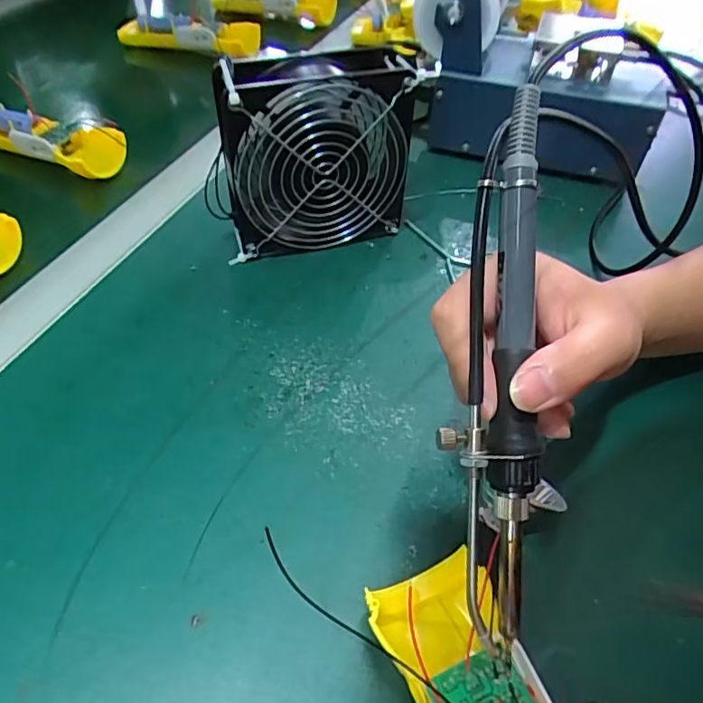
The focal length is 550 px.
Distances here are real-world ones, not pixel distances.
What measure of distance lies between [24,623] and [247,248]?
0.25 meters

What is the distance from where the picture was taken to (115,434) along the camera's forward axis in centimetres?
29.9

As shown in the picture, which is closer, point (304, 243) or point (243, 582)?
point (243, 582)

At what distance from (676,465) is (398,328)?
0.17 meters

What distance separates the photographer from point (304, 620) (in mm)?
245

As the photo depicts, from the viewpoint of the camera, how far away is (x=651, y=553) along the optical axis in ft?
0.88

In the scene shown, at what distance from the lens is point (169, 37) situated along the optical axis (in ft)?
2.00

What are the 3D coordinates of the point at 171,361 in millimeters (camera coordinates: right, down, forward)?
(-110, 6, 336)

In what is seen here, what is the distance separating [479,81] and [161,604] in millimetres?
423

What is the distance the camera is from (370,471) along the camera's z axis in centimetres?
29.3

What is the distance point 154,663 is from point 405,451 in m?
0.15

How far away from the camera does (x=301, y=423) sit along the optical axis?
1.016ft

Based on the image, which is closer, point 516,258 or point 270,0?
point 516,258

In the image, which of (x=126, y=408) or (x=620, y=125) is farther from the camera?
(x=620, y=125)

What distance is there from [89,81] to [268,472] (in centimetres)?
118.2

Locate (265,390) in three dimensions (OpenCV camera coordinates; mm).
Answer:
(-51, 23, 323)

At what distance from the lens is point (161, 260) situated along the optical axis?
0.40 m

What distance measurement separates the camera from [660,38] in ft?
1.99

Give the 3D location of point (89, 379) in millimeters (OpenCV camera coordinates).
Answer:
(-153, 17, 323)

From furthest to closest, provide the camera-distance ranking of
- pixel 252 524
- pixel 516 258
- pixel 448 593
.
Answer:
pixel 252 524 > pixel 448 593 > pixel 516 258

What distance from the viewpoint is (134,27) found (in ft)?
2.04

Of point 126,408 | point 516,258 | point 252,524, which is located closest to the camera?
point 516,258

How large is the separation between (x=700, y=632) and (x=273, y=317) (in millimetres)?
278
